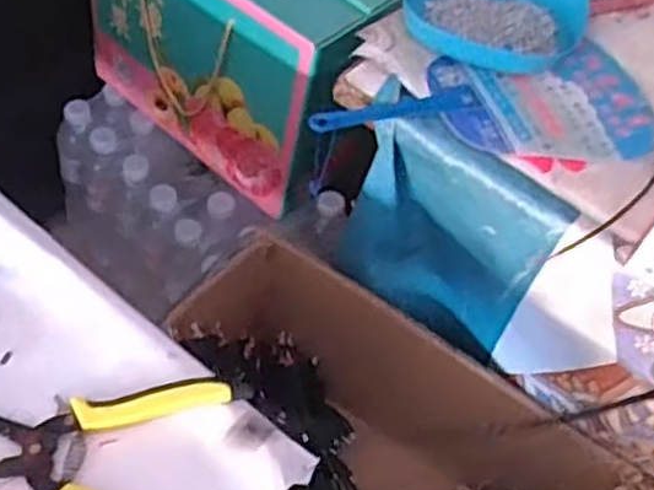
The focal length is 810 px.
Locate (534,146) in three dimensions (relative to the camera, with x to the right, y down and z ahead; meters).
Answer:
(0.143, -0.066, 0.611)

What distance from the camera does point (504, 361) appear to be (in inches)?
27.92

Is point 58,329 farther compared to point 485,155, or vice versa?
point 485,155

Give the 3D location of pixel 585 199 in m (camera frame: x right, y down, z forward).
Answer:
(0.175, -0.028, 0.595)

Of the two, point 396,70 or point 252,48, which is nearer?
point 396,70

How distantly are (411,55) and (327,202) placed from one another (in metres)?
0.35

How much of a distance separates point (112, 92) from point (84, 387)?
64.4cm

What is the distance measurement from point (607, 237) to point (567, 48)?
17.6cm

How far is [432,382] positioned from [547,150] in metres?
0.25

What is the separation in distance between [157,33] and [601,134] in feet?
1.61

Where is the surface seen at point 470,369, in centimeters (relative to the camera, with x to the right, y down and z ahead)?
(12.2, 10.9, 71.9)

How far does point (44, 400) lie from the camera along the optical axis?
446mm

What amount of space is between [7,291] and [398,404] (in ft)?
1.42

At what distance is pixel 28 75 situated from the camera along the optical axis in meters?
0.96

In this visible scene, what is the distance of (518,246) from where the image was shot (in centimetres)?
60.8

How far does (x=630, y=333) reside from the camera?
592 mm

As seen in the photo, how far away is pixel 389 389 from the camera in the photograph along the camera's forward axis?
794 millimetres

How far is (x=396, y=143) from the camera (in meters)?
0.63

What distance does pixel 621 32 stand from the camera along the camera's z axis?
715 millimetres

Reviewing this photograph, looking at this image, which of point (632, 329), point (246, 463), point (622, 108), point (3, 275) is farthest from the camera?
point (622, 108)

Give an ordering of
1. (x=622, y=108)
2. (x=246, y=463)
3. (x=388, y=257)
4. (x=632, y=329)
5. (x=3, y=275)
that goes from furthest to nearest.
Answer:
(x=388, y=257) → (x=622, y=108) → (x=632, y=329) → (x=3, y=275) → (x=246, y=463)

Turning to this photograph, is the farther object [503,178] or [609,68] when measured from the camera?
[609,68]

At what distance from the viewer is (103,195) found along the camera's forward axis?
1.01 meters
